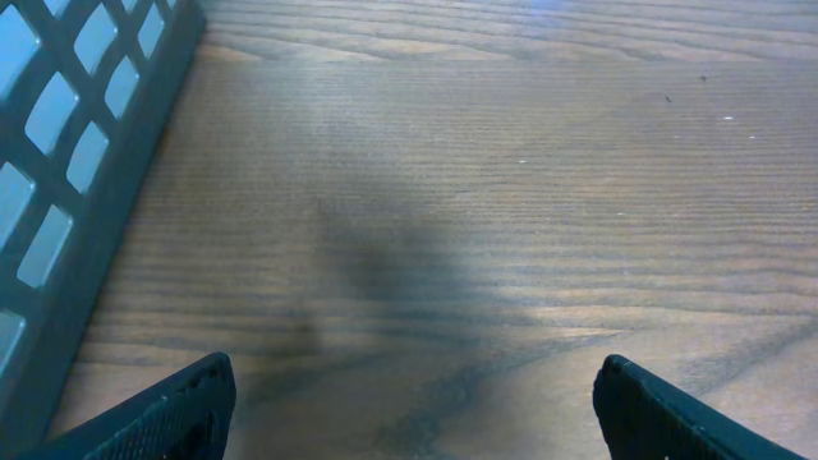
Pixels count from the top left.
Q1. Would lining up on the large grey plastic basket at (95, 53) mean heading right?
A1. No.

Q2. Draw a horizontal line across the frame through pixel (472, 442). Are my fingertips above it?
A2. Yes.

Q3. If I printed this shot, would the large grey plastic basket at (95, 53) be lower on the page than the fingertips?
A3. No.

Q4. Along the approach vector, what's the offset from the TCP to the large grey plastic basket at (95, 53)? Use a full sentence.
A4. Along the tool axis, the large grey plastic basket at (95, 53) sits beyond the tool tip by 8.8 centimetres.

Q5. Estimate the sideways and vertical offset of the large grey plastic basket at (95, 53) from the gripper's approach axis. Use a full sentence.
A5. The alignment correction needed for the large grey plastic basket at (95, 53) in the gripper frame is 11.2 centimetres left and 6.5 centimetres up.

